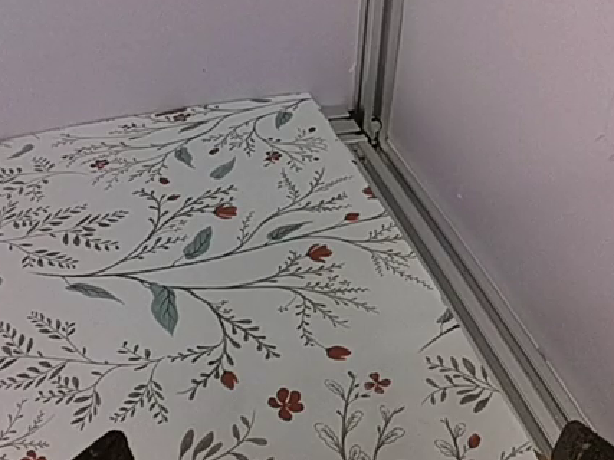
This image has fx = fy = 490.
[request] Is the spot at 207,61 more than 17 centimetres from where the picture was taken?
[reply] yes
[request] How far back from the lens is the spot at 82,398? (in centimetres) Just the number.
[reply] 21.9
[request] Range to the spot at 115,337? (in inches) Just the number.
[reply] 9.8
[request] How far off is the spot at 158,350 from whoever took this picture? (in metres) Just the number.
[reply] 0.245
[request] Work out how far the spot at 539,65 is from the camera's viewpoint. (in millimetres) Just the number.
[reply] 255
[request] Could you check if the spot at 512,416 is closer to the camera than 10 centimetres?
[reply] no
